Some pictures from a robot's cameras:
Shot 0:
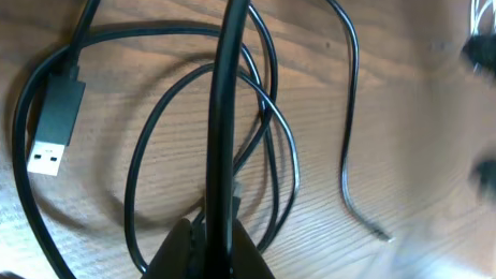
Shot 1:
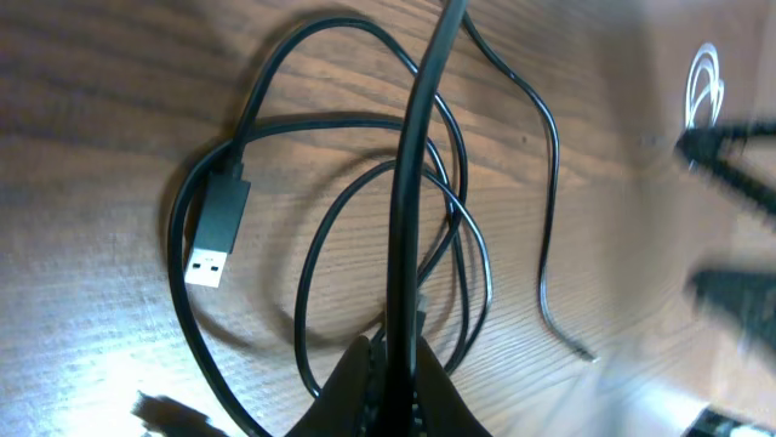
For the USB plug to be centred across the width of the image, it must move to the right.
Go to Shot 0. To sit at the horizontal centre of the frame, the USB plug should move right.
